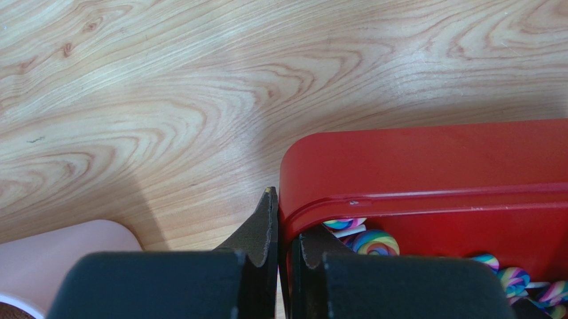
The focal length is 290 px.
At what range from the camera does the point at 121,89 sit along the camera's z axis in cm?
17.9

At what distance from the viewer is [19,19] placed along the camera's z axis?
16.9 centimetres

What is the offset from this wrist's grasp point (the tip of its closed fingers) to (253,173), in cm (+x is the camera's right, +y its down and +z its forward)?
(-2.3, -1.1, 4.4)

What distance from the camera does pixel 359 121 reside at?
0.585 feet

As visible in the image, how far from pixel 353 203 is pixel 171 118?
0.137 m

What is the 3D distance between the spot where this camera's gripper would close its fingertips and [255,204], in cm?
5.6

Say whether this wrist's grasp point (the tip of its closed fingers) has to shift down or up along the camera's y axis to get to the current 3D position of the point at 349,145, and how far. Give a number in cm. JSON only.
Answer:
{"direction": "up", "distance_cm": 2.6}

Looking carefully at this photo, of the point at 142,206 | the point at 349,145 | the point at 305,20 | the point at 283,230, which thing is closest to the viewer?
the point at 283,230

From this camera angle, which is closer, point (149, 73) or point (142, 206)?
point (149, 73)

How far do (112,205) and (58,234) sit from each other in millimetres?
37

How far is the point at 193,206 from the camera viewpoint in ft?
0.666

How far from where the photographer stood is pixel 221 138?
0.186m

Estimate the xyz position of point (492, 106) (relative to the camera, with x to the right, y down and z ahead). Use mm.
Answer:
(123, -34, 171)

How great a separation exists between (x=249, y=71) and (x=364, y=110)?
0.074 metres

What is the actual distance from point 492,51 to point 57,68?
0.259 meters

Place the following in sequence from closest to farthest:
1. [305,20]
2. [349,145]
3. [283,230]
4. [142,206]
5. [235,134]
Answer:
[283,230], [349,145], [305,20], [235,134], [142,206]

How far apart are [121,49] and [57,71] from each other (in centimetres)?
4.5

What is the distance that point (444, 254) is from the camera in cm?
18.0

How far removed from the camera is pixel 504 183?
96 millimetres

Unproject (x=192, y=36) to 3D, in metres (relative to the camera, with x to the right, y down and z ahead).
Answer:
(-0.056, -0.073, 0.167)

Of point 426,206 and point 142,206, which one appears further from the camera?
point 142,206

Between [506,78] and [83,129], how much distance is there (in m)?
0.265

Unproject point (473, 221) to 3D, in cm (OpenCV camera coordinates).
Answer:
(10.9, 3.5, 16.8)

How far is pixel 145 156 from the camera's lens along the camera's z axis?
193 millimetres

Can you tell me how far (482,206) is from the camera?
92mm

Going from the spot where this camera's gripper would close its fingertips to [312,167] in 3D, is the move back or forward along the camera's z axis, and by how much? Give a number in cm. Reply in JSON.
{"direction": "back", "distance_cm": 3.7}
